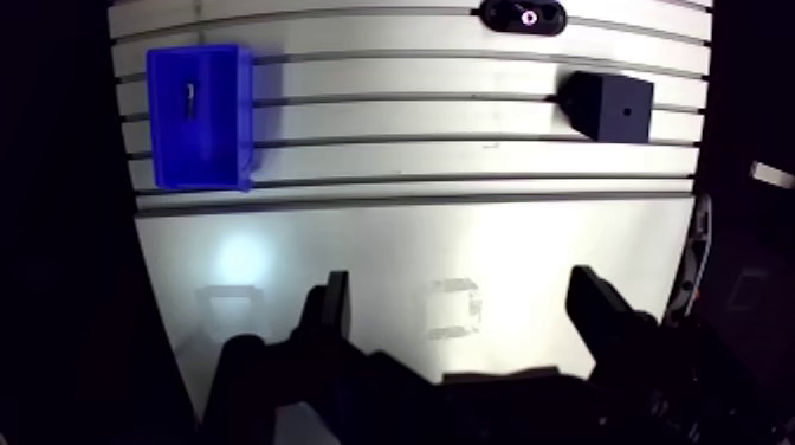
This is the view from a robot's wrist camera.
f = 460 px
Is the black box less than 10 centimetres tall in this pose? yes
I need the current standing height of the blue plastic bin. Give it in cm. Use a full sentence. As it sits, the blue plastic bin is 7.8 centimetres tall.
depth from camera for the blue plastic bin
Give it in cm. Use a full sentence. The blue plastic bin appears at a camera distance of 49.0 centimetres.
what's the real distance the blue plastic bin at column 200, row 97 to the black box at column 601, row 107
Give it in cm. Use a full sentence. The straight-line distance between the blue plastic bin at column 200, row 97 and the black box at column 601, row 107 is 45.8 centimetres.
